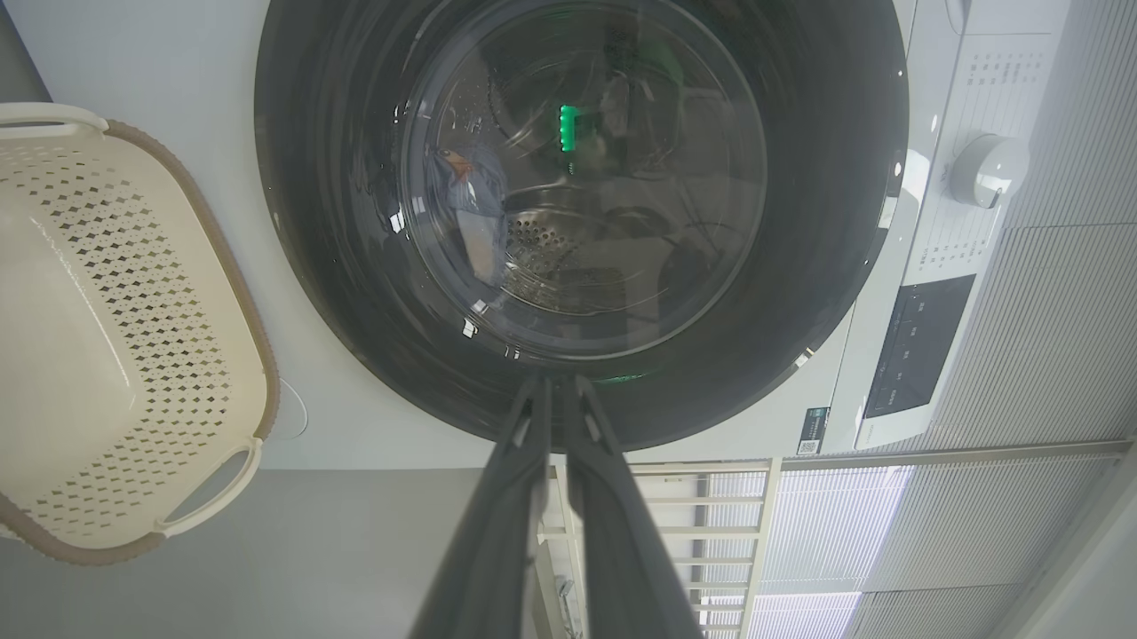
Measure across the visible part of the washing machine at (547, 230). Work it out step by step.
True size ~ 56.4 cm
Edges: (277, 230), (997, 230)
Apparent size = 997 - 277 = 720 px
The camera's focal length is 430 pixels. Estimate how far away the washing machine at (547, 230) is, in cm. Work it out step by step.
Distance from the camera = focal length * true size / apparent size = 430 * 56.4 / 720 = 33.7 cm
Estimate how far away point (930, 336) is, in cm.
37.7
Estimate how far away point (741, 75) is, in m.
0.29
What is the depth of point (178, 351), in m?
0.39
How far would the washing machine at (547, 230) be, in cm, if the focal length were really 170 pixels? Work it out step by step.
Distance from the camera = focal length * true size / apparent size = 170 * 56.4 / 720 = 13.3 cm
